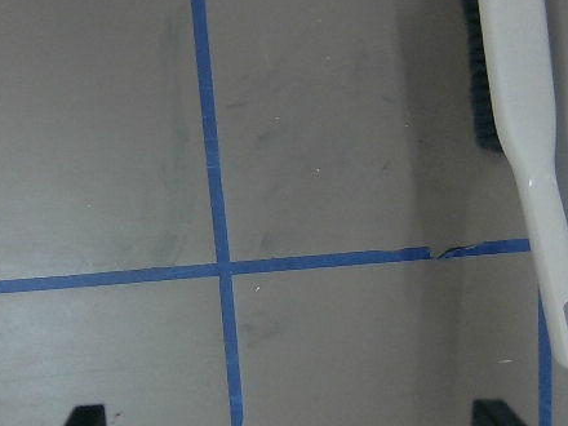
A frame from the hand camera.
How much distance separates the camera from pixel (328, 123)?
Around 43.4 cm.
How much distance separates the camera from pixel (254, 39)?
Around 42.0 cm.
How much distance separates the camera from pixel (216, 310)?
Around 45.3 cm.
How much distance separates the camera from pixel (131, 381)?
Around 45.9 cm.
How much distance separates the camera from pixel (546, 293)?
Around 38.4 cm.
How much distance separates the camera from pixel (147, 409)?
Around 46.4 cm.
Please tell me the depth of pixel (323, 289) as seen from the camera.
About 45.5 cm from the camera.
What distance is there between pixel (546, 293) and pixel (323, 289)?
~15.2 cm
